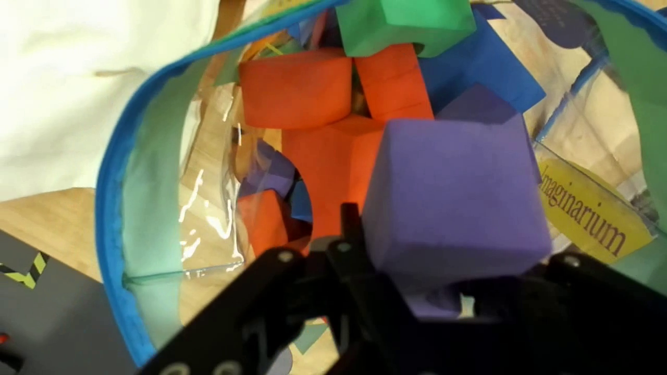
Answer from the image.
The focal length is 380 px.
Quick check: how far is point (236,284) from point (79,144)? Measure in centimeters. Tell me briefly.
Roughly 39.4 cm in a straight line.

Compared with point (86,155), is point (392,275) farther from the camera?
No.

how much behind point (501,266) is point (79,144)
Measure in centimeters. Tell me briefly.
Point (79,144) is farther by 30.2 cm.

Judge whether point (326,255) lies more than 10 cm away from the camera.
Yes.

I'd like the distance from the camera to point (236,284). Measure in centimeters. Tell me briefly.
Around 10.3 cm.

